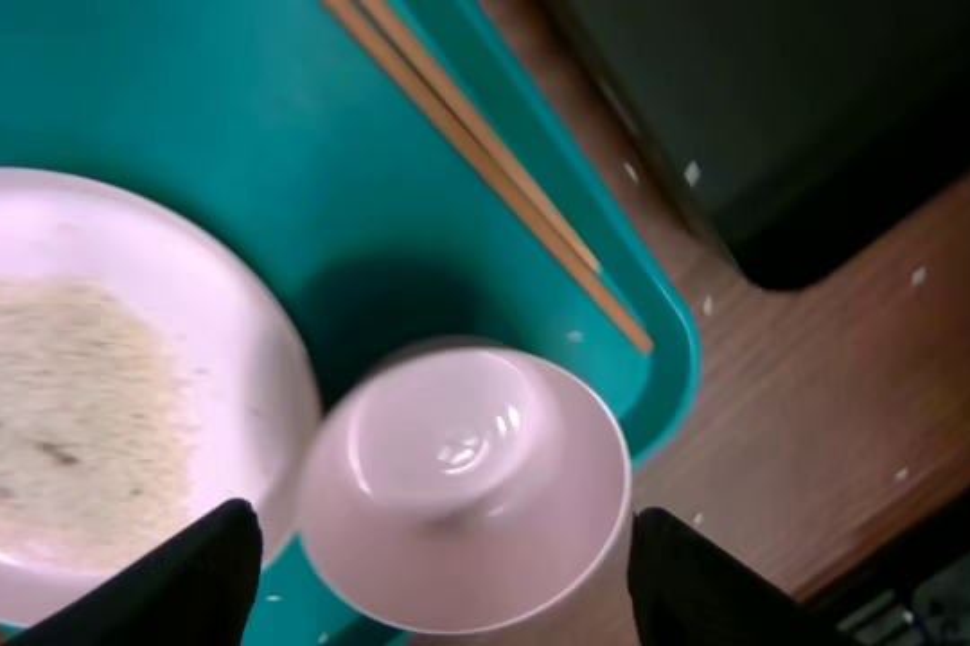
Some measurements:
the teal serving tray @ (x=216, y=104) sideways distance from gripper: Left by 79 mm.
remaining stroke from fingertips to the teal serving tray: 143 mm.
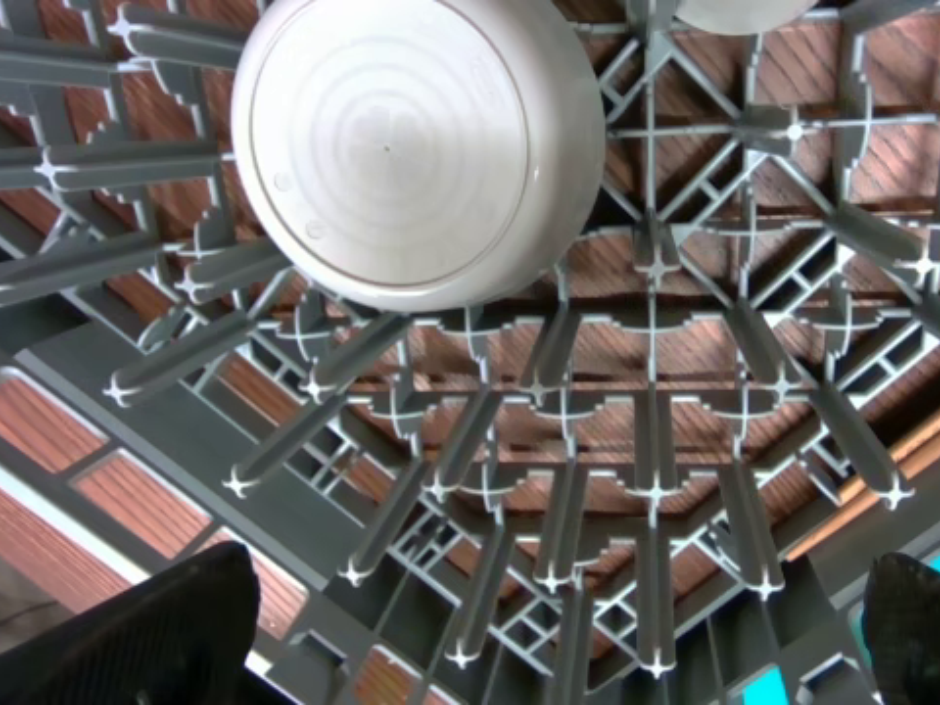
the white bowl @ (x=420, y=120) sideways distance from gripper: Left by 39 mm.
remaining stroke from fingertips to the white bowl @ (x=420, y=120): 113 mm.
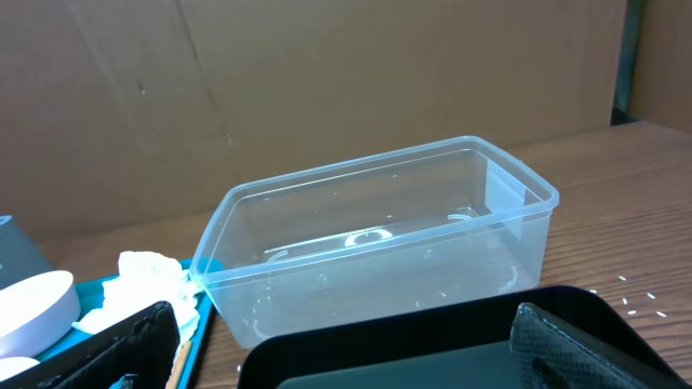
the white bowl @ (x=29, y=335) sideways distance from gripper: Left by 315 mm.
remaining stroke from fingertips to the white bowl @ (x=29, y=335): 184 mm.
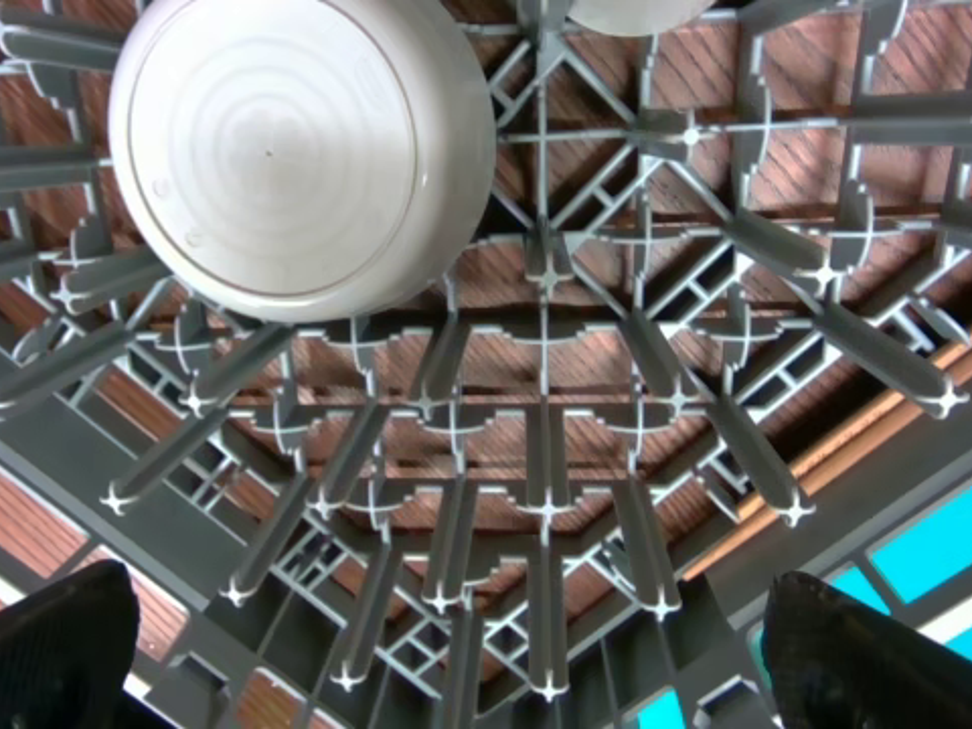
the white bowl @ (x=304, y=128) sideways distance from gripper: Left by 39 mm.
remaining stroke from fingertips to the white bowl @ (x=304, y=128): 113 mm.
